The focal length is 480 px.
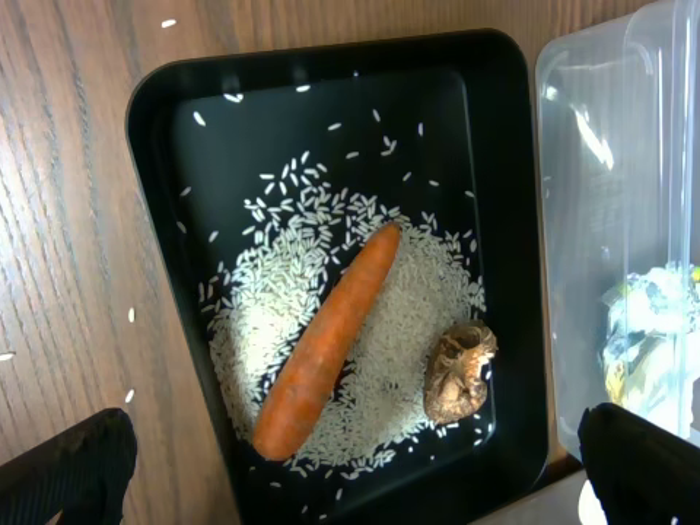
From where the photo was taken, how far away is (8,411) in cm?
21.2

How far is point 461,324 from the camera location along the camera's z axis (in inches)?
11.50

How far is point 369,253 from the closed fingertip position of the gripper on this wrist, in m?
0.155

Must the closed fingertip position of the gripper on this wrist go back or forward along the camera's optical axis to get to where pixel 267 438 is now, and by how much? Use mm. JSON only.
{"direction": "forward", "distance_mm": 140}

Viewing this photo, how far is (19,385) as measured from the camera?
0.693 feet

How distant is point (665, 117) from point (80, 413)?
0.398 meters

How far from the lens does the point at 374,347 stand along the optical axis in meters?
0.272

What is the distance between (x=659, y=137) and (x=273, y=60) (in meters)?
0.281

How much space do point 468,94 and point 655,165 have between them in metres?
0.166

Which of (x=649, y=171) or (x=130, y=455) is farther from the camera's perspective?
(x=649, y=171)

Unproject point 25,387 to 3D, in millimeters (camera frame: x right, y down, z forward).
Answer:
(-145, 56, 212)

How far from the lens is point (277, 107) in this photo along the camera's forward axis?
0.741ft

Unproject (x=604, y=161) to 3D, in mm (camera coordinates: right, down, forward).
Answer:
(169, -67, 310)

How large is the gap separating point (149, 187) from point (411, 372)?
0.178m

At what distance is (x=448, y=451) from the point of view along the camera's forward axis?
312mm

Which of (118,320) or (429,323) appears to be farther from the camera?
(429,323)

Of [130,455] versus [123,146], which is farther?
[123,146]

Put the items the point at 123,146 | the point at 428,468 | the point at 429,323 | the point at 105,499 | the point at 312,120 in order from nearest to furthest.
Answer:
the point at 105,499
the point at 123,146
the point at 312,120
the point at 429,323
the point at 428,468

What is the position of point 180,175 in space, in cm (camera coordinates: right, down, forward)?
(-7.7, -3.9, 21.6)

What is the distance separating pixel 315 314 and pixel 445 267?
83mm

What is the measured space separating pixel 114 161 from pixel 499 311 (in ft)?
0.741

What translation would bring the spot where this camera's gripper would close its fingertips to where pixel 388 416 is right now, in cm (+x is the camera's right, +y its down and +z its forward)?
(2.3, 5.9, 19.1)

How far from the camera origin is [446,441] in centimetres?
31.0

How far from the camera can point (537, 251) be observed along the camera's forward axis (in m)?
0.257

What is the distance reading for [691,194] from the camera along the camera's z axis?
0.359 m

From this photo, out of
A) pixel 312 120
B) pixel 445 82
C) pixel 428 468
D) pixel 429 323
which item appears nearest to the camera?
pixel 312 120

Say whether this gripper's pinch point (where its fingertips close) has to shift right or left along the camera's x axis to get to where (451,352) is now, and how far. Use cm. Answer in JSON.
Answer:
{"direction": "right", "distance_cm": 5.8}
